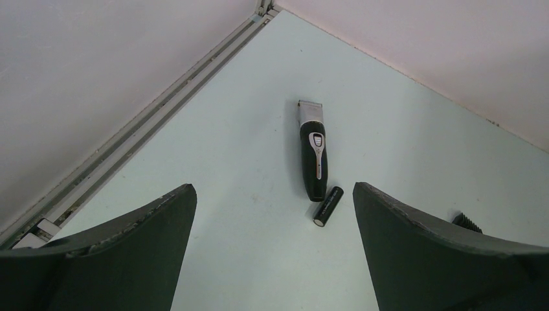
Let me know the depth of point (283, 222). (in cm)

38.0

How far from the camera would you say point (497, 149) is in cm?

59.4

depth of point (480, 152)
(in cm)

57.4

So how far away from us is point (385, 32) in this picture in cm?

62.1

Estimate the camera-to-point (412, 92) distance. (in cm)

62.2

